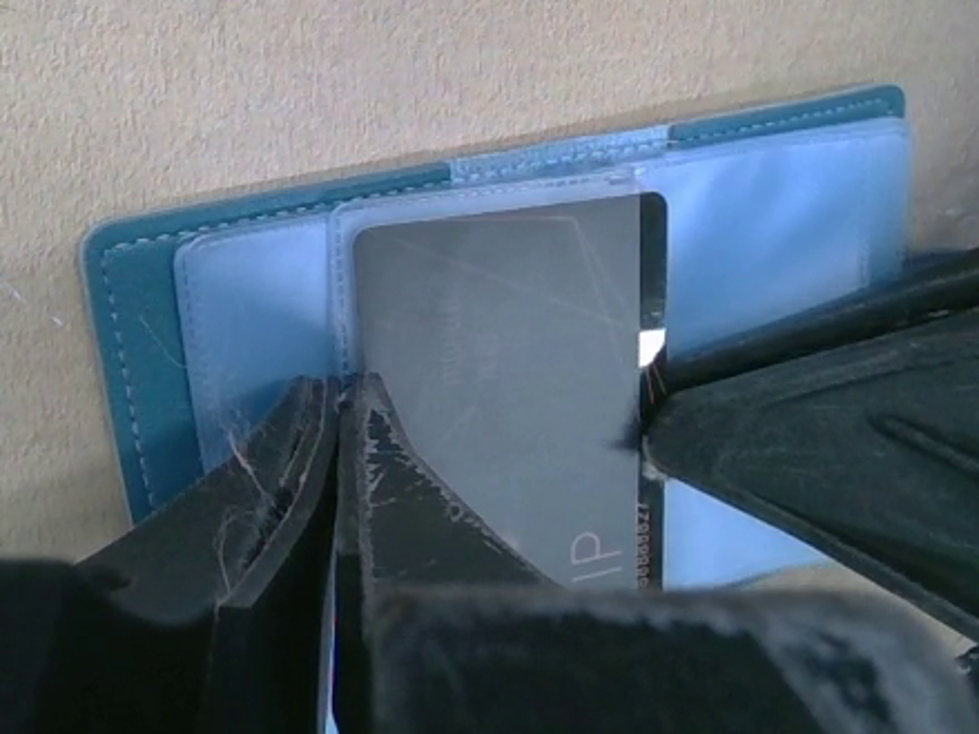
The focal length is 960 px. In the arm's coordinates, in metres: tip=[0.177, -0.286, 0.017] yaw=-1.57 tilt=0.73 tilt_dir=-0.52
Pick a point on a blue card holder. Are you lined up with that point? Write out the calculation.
Blue card holder: at (128, 257)
Where the gripper would land if lowered vertically: (317, 376)
Gap right in the image: about -0.029 m
Gap up in the image: about 0.023 m
Image right, in the arm's axes = (cos(yaw), sin(yaw)) = (cos(-1.57), sin(-1.57)) = (0.001, -1.000)
Image up, in the arm's axes = (-sin(yaw), cos(yaw)) = (1.000, 0.001)
Move = gap right * image right + gap up * image up = -0.029 * (0.001, -1.000) + 0.023 * (1.000, 0.001) = (0.023, 0.029) m
Target = tip + move = (0.177, -0.286) + (0.023, 0.029) = (0.200, -0.257) m
Distance to move = sqrt(0.023^2 + 0.029^2) = 0.037 m
Lined up (within 0.02 m)? 0.037 >= 0.02, so no
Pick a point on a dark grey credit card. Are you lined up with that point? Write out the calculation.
Dark grey credit card: at (509, 302)
Where the gripper would land if lowered vertically: (317, 376)
Gap right in the image: about 0.032 m
Gap up in the image: about 0.011 m
Image right, in the arm's axes = (cos(yaw), sin(yaw)) = (cos(-1.57), sin(-1.57)) = (0.001, -1.000)
Image up, in the arm's axes = (-sin(yaw), cos(yaw)) = (1.000, 0.001)
Move = gap right * image right + gap up * image up = 0.032 * (0.001, -1.000) + 0.011 * (1.000, 0.001) = (0.011, -0.032) m
Target = tip + move = (0.177, -0.286) + (0.011, -0.032) = (0.188, -0.318) m
Distance to move = sqrt(0.011^2 + (-0.032)^2) = 0.034 m
Lined up (within 0.02 m)? 0.034 >= 0.02, so no
